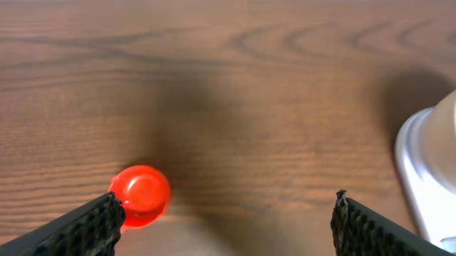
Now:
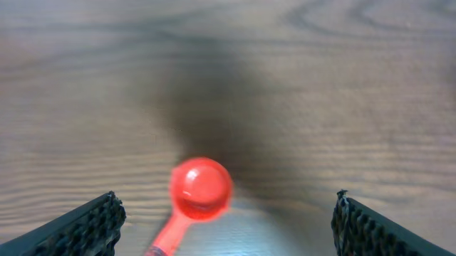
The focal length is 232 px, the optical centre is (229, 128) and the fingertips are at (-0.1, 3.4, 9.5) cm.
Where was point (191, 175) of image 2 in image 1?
[131, 183]
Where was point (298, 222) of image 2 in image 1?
[234, 227]
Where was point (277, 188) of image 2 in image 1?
[215, 194]
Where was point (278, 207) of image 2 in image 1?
[215, 213]
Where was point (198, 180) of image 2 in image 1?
[138, 189]
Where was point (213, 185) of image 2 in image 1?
[152, 193]
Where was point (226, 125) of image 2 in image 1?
[169, 136]
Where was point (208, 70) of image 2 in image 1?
[154, 85]
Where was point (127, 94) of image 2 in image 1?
[72, 106]
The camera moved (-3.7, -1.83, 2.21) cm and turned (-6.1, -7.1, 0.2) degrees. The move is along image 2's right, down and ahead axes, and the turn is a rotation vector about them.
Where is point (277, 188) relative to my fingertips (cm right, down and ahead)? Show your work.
Match in image 1: (215, 194)
Lens distortion: small
Without the rotation = (215, 194) rotated by (6.1, 7.1, -0.2) degrees = (244, 168)
Shift in x = 244 − 277 = -33 px
Pixels from centre = 244 − 229 = 15 px
Depth = (focal length × move right − pixels from centre × move ahead) / shift = (232 × (-3.7) − 15 × 2.21) / (-33) = (-858.4 − 33.15) / (-33) = -891.55 / (-33) = 27.0 cm
Right of the camera = (x − centre x) × depth / focal length = (277 − 229) × 27.0 / 232 = 5.6 cm
Down from the camera = (y − centre y) × depth / focal length = (188 − 128) × 27.0 / 232 = 7.0 cm
From the fingertips = (right, down, depth) − fingertips = (5.6, 7.0, 27.0) − (-0.1, 3.4, 9.5) = (5.7, 3.6, 17.5) cm
Is that point where the fingertips would close? no
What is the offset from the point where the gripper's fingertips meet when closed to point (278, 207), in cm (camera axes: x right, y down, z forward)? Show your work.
Match in image 1: (215, 213)
Lens distortion: small
Without the rotation = (215, 213) rotated by (6.1, 7.1, -0.2) degrees = (244, 186)
Shift in x = 244 − 278 = -34 px
Pixels from centre = 244 − 229 = 15 px
Depth = (focal length × move right − pixels from centre × move ahead) / shift = (232 × (-3.7) − 15 × 2.21) / (-34) = (-858.4 − 33.15) / (-34) = -891.55 / (-34) = 26.2 cm
Right of the camera = (x − centre x) × depth / focal length = (278 − 229) × 26.2 / 232 = 5.5 cm
Down from the camera = (y − centre y) × depth / focal length = (207 − 128) × 26.2 / 232 = 8.9 cm
From the fingertips = (right, down, depth) − fingertips = (5.5, 8.9, 26.2) − (-0.1, 3.4, 9.5) = (5.6, 5.5, 16.7) cm
Is that point where the fingertips would close? no
